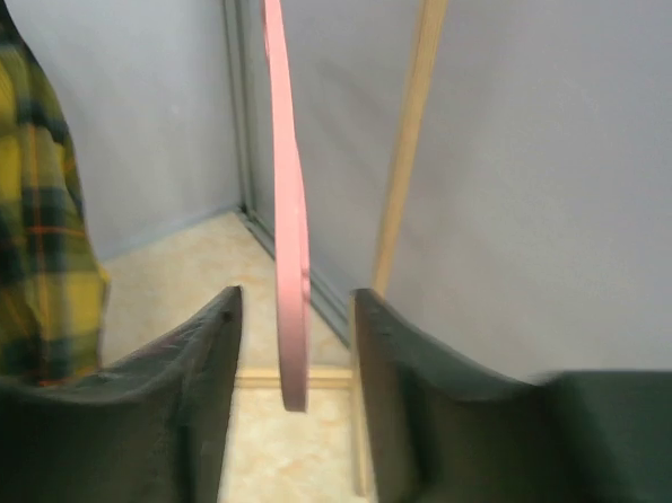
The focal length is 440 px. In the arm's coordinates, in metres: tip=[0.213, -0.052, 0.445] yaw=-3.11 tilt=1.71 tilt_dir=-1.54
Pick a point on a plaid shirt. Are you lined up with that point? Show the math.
Plaid shirt: at (28, 282)
Spot straight below the gripper: below the image
Offset right in the image ~ -0.248 m
Offset up in the image ~ 0.172 m
Image right, in the arm's axes = (cos(yaw), sin(yaw)) = (cos(-3.11), sin(-3.11)) = (-1.000, -0.032)
Image up, in the arm's axes = (-sin(yaw), cos(yaw)) = (0.032, -1.000)
Move = offset right * image right + offset up * image up = -0.248 * (-1.000, -0.032) + 0.172 * (0.032, -1.000) = (0.254, -0.164) m
Goal = tip + move = (0.213, -0.052) + (0.254, -0.164) = (0.467, -0.216) m
Length of the move = sqrt(0.254**2 + (-0.164)**2) = 0.302 m
Lined up (within 0.02 m)? 0.302 >= 0.02, so no
